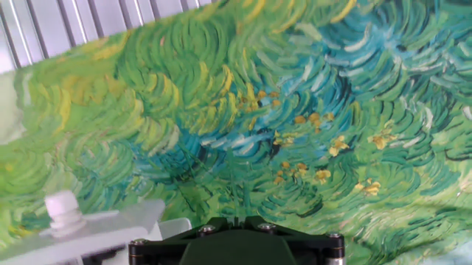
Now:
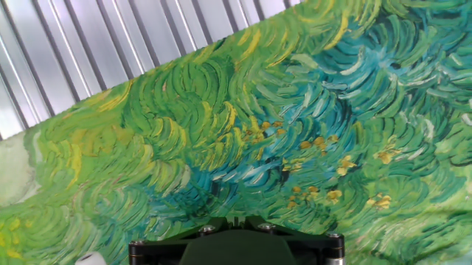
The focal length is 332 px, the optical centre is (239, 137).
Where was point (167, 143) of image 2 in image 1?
[159, 101]
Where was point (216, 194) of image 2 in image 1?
[203, 160]
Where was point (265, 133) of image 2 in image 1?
[259, 103]
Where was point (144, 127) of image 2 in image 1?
[137, 81]
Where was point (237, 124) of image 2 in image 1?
[232, 90]
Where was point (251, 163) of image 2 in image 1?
[243, 131]
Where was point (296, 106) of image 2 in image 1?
[295, 78]
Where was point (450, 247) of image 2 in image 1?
[435, 243]
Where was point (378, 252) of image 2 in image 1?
[361, 239]
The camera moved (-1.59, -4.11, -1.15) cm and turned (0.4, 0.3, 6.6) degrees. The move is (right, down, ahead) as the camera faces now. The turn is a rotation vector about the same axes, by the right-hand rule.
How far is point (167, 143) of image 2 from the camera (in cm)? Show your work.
In image 1: (159, 101)
Lens distortion: small
Corrected for the turn = (159, 101) rotated by (-0.4, -0.3, -6.6) degrees = (154, 113)
Shift in y = 113 - 143 = -30 px
Pixels from centre = 113 - 137 = -24 px
Depth = (focal length × move down - pixels from centre × move ahead) / shift = (332 × (-4.11) - (-24) × (-1.15)) / (-30) = (-1364.52 - 27.6) / (-30) = -1392.12 / (-30) = 46.4 cm
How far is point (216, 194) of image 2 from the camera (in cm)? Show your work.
In image 1: (203, 160)
Lens distortion: small
Corrected for the turn = (203, 160) rotated by (-0.4, -0.3, -6.6) degrees = (204, 166)
Shift in y = 166 - 194 = -28 px
Pixels from centre = 166 - 137 = 29 px
Depth = (focal length × move down - pixels from centre × move ahead) / shift = (332 × (-4.11) - 29 × (-1.15)) / (-28) = (-1364.52 - (-33.35)) / (-28) = -1331.17 / (-28) = 47.5 cm
